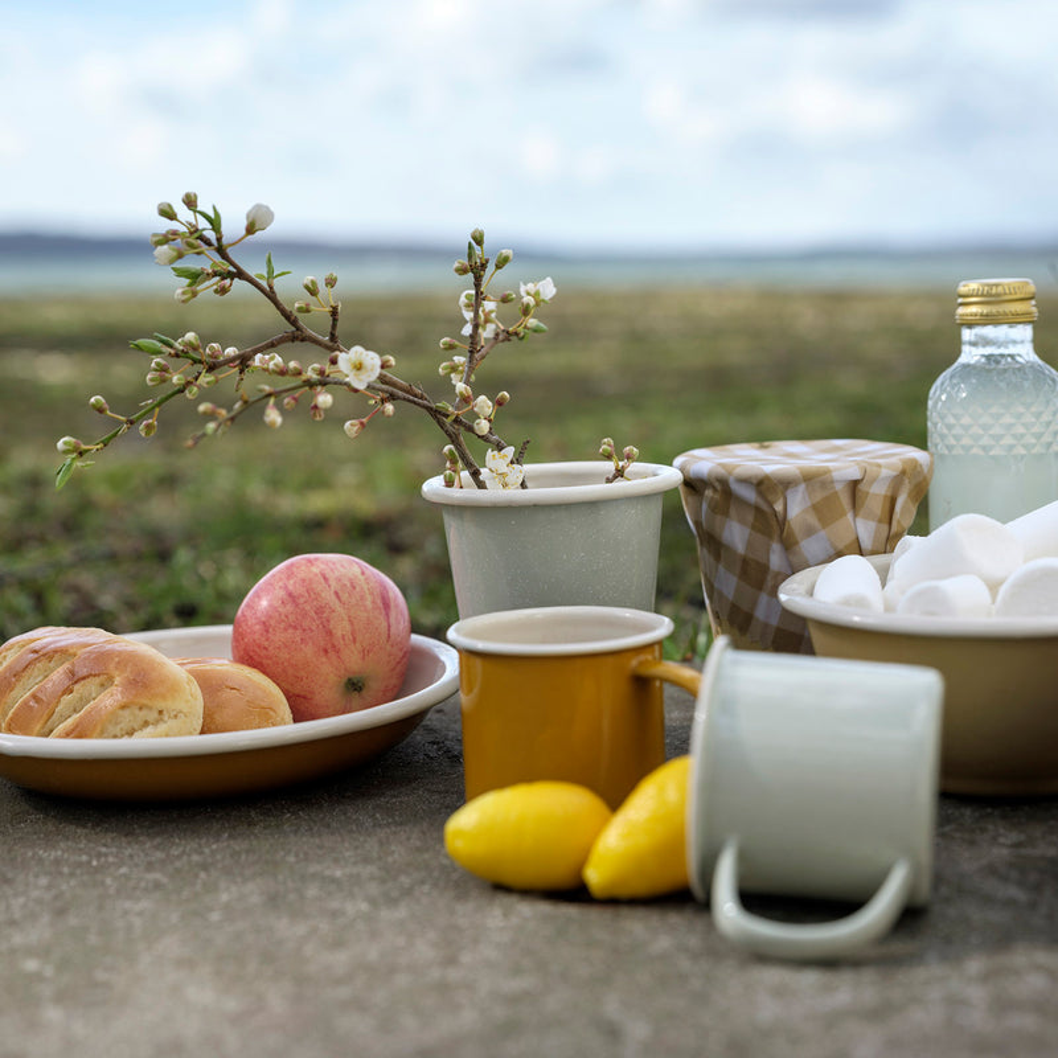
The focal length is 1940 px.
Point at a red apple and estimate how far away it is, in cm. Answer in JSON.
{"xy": [325, 634], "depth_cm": 87.4}
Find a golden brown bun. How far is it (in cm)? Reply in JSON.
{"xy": [236, 696], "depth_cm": 84.6}
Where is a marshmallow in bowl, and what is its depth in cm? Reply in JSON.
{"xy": [962, 553], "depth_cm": 79.0}
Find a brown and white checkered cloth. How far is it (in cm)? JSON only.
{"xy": [790, 521], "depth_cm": 91.8}
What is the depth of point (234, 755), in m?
0.812
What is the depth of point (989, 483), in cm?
97.5
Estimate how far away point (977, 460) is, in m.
0.977
